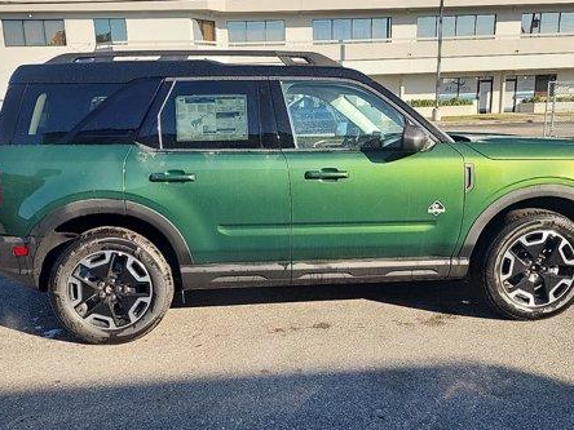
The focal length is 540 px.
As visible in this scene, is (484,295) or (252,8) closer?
(484,295)

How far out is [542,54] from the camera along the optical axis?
1552 inches

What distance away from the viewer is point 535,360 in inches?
137

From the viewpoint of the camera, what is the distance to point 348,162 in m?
3.86

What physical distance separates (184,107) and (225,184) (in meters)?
0.63

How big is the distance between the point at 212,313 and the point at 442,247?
1.88 meters

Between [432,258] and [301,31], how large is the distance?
1445 inches

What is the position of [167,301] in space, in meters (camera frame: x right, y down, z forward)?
(-0.86, 0.62, 3.84)

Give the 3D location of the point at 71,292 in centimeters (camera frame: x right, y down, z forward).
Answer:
(-152, 55, 376)

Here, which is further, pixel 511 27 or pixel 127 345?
pixel 511 27

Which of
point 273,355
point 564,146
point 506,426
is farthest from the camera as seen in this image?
point 564,146

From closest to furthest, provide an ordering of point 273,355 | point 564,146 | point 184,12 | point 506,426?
1. point 506,426
2. point 273,355
3. point 564,146
4. point 184,12

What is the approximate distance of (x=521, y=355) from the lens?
356cm

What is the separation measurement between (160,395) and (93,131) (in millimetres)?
1870

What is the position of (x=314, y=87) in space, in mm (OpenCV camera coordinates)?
(200, -927, 3970)

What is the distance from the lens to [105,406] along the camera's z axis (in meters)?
3.00

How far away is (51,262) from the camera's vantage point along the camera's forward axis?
3892 millimetres

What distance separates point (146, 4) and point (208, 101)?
3418 cm

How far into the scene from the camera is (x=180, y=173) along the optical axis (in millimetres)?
3720

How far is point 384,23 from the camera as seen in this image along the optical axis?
39205mm

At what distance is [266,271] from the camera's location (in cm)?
395

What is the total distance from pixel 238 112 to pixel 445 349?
218 centimetres

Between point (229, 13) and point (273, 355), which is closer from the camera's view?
point (273, 355)
